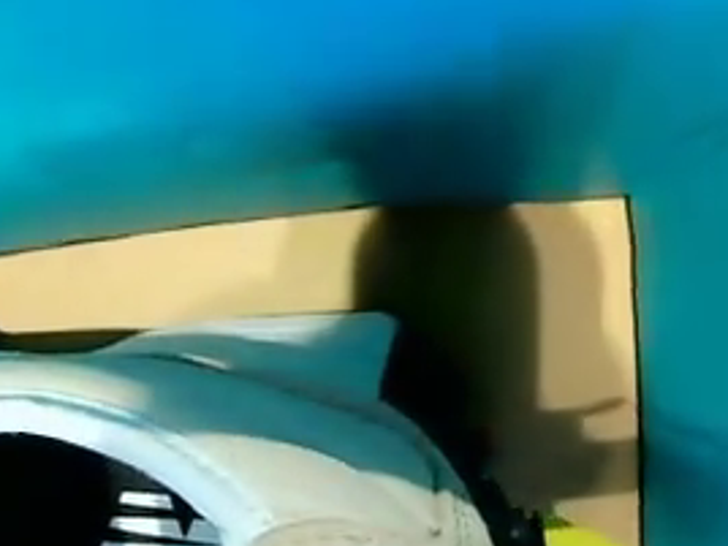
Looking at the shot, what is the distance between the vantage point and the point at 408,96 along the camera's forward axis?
8.1cm

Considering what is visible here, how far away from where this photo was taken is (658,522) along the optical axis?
136 mm

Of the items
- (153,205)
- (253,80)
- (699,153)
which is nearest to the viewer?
(253,80)

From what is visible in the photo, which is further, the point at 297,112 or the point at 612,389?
the point at 612,389

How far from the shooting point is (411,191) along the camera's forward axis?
138 mm

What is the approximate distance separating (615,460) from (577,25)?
133 millimetres

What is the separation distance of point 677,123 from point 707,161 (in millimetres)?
26

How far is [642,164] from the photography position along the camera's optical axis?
0.383 feet

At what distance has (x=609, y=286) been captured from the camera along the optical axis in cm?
15.3

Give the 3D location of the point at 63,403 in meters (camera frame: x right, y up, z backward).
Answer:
(-0.048, -0.019, -0.080)

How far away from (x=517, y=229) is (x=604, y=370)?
48mm

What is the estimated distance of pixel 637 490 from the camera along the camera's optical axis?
14.8 cm

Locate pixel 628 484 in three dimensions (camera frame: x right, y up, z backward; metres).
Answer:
(0.077, -0.064, -0.149)

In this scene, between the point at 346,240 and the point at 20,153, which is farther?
the point at 346,240

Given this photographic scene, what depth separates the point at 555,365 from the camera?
0.152m

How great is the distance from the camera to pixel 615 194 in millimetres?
149

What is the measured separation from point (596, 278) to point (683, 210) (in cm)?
3.8

